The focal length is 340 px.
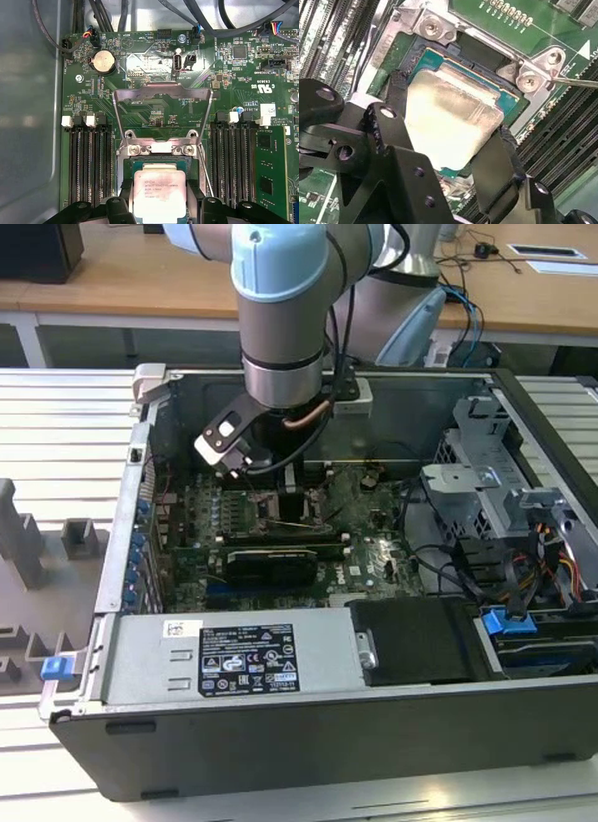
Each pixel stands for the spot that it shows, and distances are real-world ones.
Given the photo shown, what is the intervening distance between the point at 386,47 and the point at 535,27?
0.059 meters

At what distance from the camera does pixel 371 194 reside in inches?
3.51

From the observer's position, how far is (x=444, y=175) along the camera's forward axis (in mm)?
164

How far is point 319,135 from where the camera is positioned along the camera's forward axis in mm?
94

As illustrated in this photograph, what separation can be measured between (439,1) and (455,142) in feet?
0.190

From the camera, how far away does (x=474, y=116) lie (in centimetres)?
14.4

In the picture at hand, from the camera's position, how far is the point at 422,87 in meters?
0.137

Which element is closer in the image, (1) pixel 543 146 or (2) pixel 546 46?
(2) pixel 546 46

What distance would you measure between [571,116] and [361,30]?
0.099 meters

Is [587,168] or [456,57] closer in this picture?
[456,57]

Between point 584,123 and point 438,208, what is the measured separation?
109 mm

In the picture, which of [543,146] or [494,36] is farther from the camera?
[543,146]

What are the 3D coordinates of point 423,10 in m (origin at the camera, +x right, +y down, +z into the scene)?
(-0.009, -0.037, 0.128)

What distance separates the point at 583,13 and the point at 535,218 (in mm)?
81

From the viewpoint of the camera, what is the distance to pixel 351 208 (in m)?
0.095

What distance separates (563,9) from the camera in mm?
134

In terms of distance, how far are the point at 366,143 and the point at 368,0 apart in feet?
0.186

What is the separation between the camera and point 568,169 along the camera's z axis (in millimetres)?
177

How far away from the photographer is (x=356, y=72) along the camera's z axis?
14.1 cm

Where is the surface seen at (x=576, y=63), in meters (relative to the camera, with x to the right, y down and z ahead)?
(0.053, -0.020, 0.147)

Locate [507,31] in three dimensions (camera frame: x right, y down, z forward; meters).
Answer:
(0.023, -0.031, 0.138)
